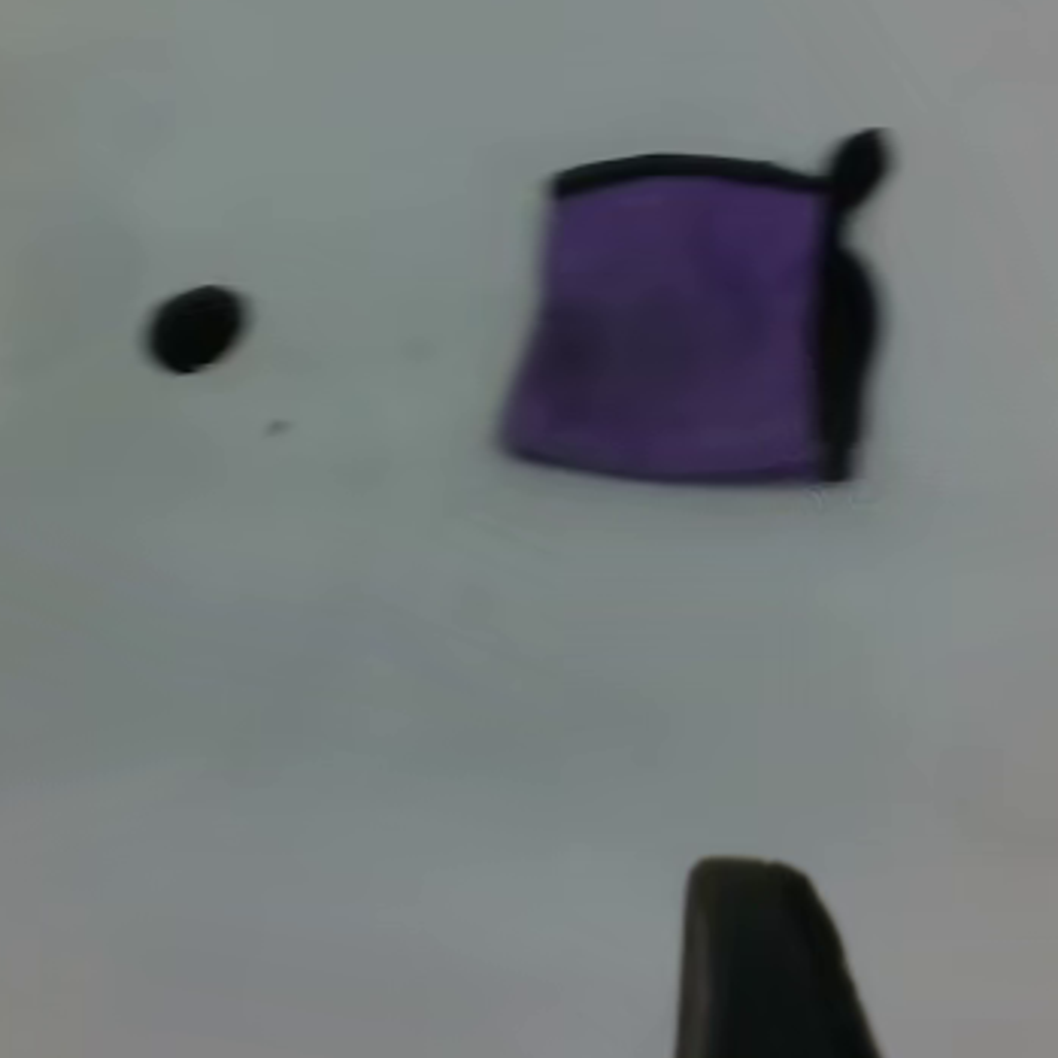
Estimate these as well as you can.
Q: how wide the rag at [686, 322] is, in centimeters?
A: about 7.6 cm
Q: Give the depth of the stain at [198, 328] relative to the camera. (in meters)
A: about 0.456 m
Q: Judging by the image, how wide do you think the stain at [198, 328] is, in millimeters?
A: about 28 mm
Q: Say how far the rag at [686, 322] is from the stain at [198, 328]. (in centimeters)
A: about 12.0 cm
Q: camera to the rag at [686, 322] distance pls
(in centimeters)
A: about 41.9 cm
